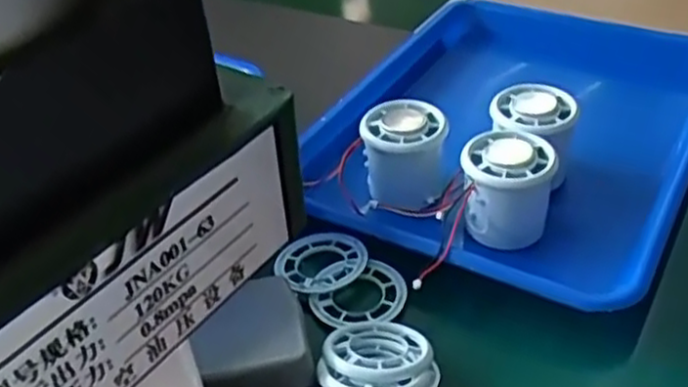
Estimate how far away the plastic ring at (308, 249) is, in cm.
44.3
